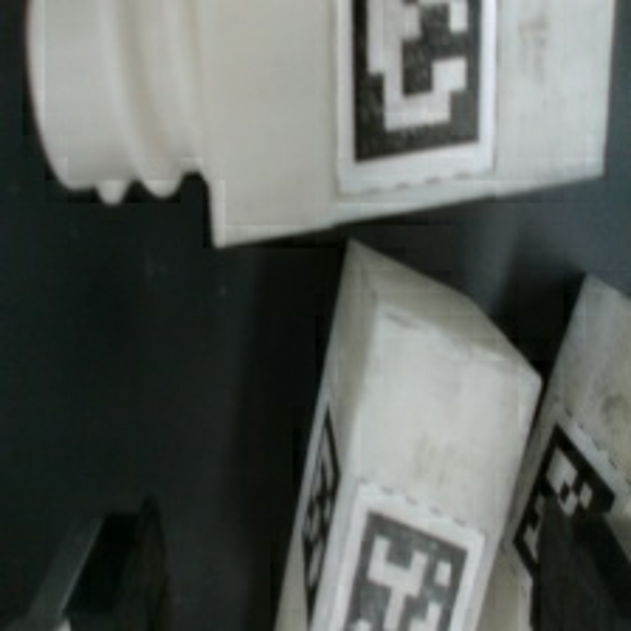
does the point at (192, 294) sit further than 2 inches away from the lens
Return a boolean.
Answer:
true
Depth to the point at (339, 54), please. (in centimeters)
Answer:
about 6.5 centimeters
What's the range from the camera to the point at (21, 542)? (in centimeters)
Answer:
about 10.3 centimeters
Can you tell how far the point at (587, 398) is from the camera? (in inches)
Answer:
about 3.9 inches
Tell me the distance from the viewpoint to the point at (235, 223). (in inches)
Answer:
about 2.6 inches
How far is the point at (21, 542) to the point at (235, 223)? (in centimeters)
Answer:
about 7.6 centimeters
